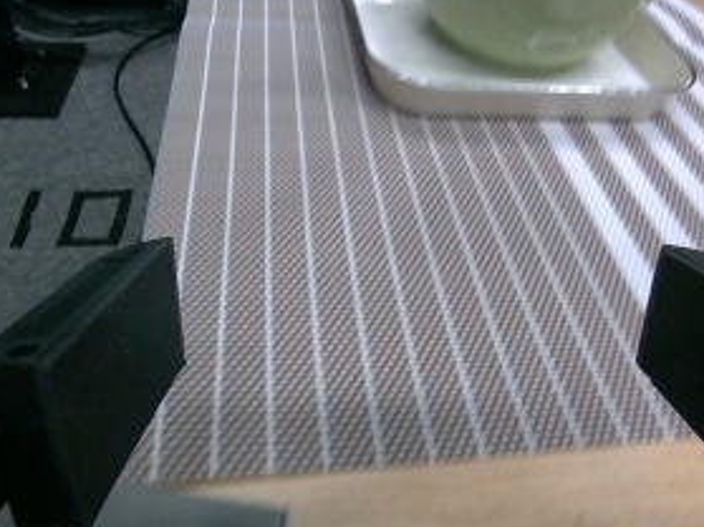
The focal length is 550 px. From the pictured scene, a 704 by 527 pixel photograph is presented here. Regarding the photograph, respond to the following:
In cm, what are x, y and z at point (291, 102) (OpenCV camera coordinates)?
(-2.5, -6.7, 22.5)

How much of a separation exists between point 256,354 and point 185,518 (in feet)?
0.143

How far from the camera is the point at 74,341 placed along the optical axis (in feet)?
0.216

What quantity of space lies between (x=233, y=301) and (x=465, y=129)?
0.405ft

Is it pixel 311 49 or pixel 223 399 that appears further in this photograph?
pixel 311 49

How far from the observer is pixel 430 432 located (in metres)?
0.137

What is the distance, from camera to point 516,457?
0.135 m

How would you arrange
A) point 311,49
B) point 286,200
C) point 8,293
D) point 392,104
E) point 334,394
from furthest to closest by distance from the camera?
point 8,293 → point 311,49 → point 392,104 → point 286,200 → point 334,394

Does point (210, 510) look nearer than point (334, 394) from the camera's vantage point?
Yes

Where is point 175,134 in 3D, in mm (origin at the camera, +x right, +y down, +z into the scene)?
(-66, -48, 205)

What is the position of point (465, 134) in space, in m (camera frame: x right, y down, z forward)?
(0.046, -0.052, 0.221)

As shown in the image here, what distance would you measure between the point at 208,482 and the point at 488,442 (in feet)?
0.221

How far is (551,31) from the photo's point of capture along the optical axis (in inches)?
8.69

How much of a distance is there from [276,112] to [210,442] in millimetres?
137

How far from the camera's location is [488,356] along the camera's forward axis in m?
0.153

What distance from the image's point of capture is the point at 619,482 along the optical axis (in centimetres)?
13.2

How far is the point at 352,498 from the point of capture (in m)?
0.125

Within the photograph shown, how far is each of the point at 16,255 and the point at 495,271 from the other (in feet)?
3.147

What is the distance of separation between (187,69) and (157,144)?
3.206ft

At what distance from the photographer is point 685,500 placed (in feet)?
0.430

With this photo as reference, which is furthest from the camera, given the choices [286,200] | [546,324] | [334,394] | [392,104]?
[392,104]

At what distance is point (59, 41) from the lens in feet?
4.356

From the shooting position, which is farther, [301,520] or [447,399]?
[447,399]
